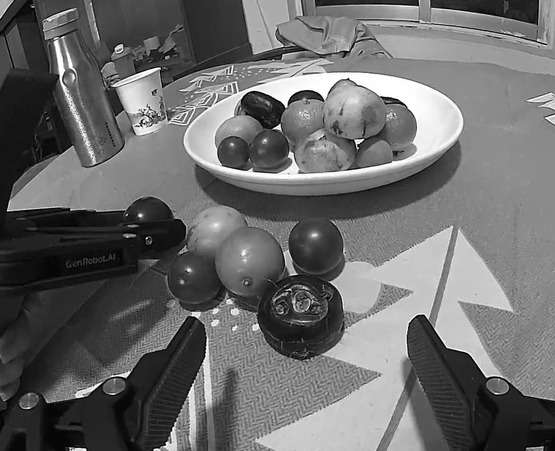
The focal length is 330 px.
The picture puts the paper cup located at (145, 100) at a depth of 0.403 meters.
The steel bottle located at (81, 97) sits 0.341 meters from the camera.
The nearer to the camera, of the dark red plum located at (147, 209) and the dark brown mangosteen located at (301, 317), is the dark brown mangosteen.
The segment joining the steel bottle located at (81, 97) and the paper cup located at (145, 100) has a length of 0.093 meters.
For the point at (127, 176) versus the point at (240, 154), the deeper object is the point at (127, 176).
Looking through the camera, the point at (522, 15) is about 0.868 meters away.
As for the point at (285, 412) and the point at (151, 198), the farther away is the point at (151, 198).
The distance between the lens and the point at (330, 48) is 1.013 meters.
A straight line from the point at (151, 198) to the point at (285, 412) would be 0.167 meters long.
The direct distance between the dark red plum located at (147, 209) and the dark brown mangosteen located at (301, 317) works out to 0.132 meters.
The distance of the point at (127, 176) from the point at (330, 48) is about 0.944 meters.
